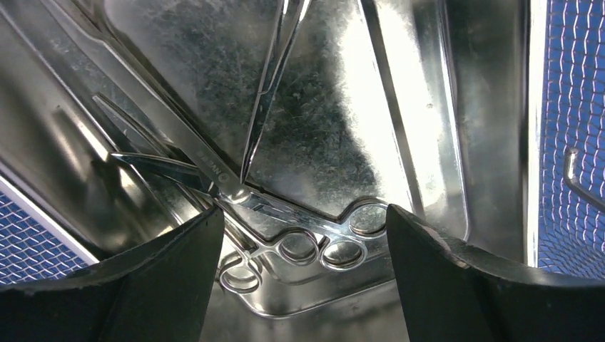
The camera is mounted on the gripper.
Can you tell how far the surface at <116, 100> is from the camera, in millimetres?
That's 119 millimetres.
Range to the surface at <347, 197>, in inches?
Roughly 6.2 inches.
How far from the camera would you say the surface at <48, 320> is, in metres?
0.050 metres.
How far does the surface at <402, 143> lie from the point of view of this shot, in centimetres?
14.6 centimetres from the camera.
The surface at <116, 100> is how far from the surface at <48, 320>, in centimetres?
approx 9.2 centimetres
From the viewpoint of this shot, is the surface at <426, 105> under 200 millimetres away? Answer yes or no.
yes
